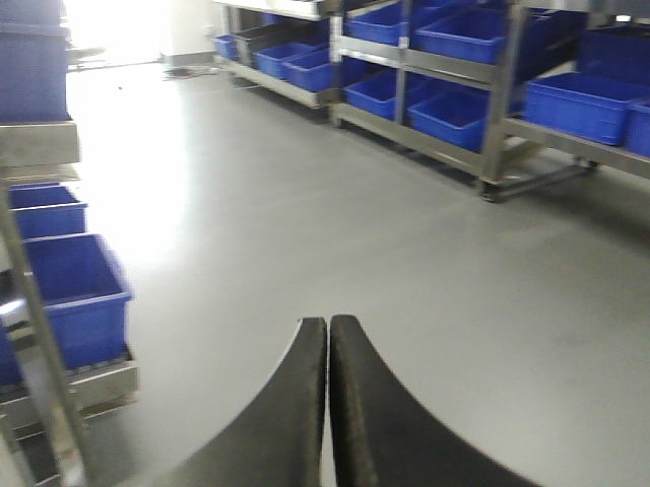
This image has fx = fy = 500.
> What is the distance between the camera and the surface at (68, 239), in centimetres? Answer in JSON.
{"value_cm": 131.3}
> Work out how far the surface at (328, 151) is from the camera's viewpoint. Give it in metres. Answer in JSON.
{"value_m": 2.979}
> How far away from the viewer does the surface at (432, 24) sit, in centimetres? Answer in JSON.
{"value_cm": 249.0}
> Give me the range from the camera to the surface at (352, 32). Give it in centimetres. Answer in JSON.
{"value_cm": 303.7}
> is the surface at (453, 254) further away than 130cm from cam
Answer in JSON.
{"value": true}
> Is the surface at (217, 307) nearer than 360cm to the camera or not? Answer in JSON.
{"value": true}
